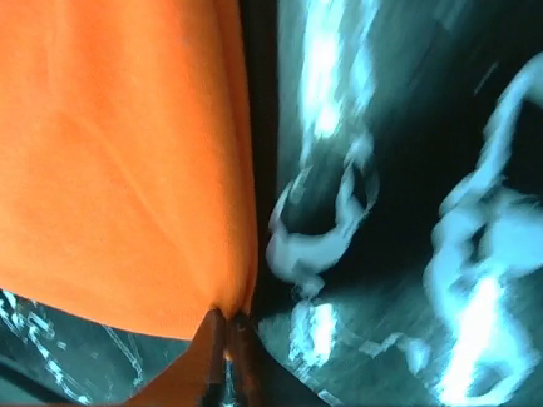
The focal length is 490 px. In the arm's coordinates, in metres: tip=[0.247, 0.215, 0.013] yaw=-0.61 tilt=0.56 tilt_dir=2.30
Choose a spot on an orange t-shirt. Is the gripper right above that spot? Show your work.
Orange t-shirt: pixel (36, 109)
Spot straight below the gripper: (236, 310)
Gap right in the image ≈ -0.057 m
Gap up in the image ≈ 0.055 m
Image right, in the arm's axes = (cos(yaw), sin(yaw)) = (cos(-0.61), sin(-0.61)) = (0.820, -0.573)
Image up, in the arm's axes = (-sin(yaw), cos(yaw)) = (0.573, 0.820)
Move = gap right × image right + gap up × image up = -0.057 × (0.820, -0.573) + 0.055 × (0.573, 0.820) = (-0.015, 0.078) m
Target = tip + move = (0.247, 0.215) + (-0.015, 0.078) = (0.232, 0.293) m
Length of the move = √((-0.015)² + 0.078²) = 0.079 m
Lined up (within 0.02 m)? 0.079 ≥ 0.02, so no
